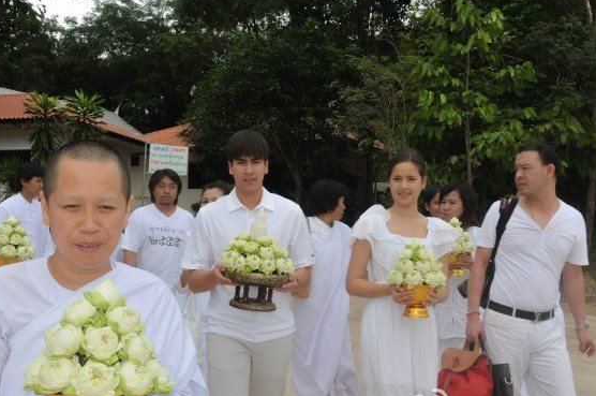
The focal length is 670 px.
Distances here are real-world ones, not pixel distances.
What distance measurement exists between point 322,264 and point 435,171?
1082 centimetres

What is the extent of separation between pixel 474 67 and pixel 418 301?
1278 cm

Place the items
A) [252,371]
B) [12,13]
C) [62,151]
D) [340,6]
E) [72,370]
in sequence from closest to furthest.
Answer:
1. [72,370]
2. [62,151]
3. [252,371]
4. [12,13]
5. [340,6]

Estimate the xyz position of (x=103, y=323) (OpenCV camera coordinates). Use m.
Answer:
(-0.51, 0.33, 1.77)

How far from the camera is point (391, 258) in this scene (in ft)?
14.6

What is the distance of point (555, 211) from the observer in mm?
4706

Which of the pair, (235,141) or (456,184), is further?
(456,184)

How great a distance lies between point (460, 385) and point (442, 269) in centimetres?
77

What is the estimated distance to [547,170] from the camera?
15.3 feet

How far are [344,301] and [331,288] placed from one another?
164 mm

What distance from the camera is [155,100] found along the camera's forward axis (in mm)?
40561

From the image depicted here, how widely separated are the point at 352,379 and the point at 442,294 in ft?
5.91

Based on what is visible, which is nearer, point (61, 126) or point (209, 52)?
point (61, 126)

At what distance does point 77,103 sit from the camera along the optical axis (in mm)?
16364

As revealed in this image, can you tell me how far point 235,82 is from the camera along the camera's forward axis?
84.6 ft

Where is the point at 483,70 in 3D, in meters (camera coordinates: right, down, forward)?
(4.26, -2.92, 15.51)

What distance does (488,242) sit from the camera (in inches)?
192

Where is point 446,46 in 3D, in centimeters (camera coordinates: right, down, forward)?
(330, -336, 1505)

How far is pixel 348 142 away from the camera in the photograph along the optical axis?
26725 mm

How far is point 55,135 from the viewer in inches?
651

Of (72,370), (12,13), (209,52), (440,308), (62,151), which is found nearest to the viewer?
(72,370)

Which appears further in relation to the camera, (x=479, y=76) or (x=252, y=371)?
(x=479, y=76)

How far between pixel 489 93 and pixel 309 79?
430 inches
